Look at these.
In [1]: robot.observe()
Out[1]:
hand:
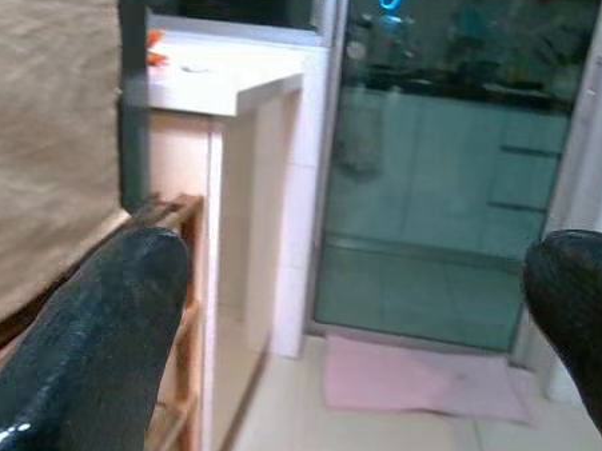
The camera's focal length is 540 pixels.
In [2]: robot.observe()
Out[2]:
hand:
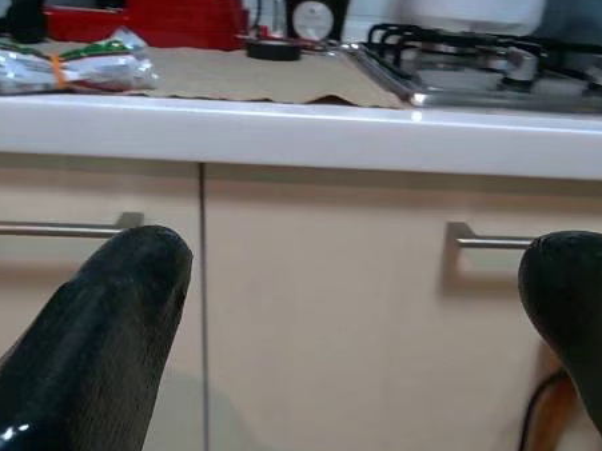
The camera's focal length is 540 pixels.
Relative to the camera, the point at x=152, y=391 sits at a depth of 0.3 feet.
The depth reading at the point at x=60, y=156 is 1.3 feet.
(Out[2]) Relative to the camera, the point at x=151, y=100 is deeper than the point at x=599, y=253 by 1.0 feet.
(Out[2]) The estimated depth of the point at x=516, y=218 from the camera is 1.4 feet.
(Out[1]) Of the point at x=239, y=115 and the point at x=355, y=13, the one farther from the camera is the point at x=355, y=13.
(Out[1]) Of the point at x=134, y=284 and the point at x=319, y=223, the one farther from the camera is the point at x=319, y=223.
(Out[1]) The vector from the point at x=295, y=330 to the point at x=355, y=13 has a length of 2.7 feet.
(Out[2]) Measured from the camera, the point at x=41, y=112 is 1.2 feet away.
